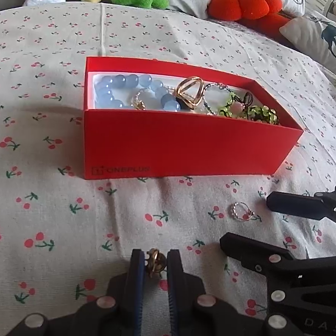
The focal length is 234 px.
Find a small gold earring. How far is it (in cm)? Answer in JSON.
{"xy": [154, 259], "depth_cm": 12.5}
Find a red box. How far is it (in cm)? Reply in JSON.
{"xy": [183, 149], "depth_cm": 15.6}
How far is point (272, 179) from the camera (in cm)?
20.2
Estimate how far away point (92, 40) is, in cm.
29.9
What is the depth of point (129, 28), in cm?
32.7
